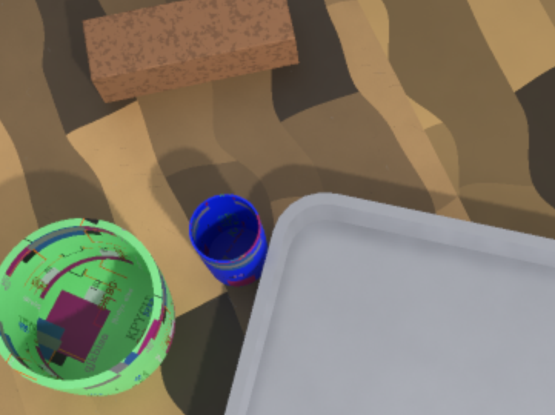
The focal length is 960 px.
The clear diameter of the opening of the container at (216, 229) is 0.034 m.
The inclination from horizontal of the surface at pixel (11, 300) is 87°.
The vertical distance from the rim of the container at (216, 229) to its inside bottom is 0.050 m.
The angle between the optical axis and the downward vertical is 20°.
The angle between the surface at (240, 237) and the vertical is 89°.
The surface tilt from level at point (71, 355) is 0°.
